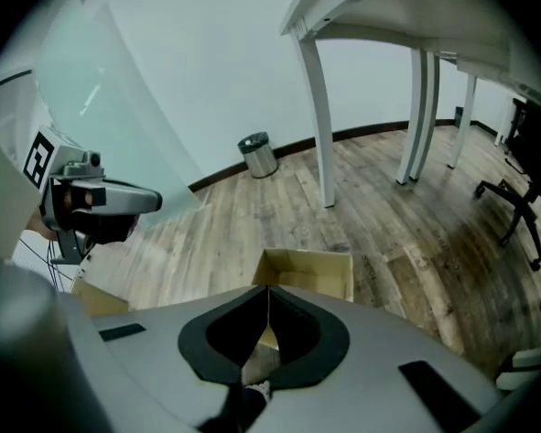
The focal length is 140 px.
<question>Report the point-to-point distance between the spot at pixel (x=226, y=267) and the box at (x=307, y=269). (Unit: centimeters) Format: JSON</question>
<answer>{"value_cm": 39.9}</answer>
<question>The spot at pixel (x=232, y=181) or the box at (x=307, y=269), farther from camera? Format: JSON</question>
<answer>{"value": "spot at pixel (x=232, y=181)"}</answer>
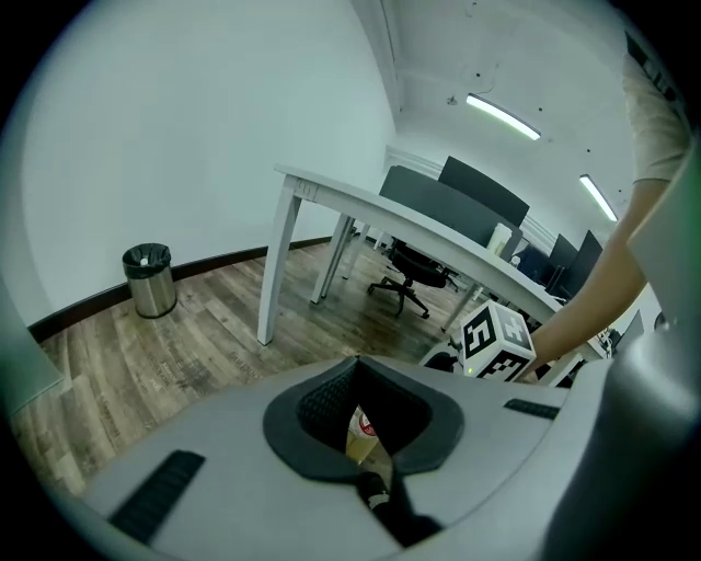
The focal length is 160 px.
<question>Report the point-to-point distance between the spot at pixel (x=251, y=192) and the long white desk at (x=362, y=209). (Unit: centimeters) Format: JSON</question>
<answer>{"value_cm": 104.0}</answer>
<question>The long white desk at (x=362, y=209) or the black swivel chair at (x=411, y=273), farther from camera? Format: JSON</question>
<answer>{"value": "black swivel chair"}</answer>
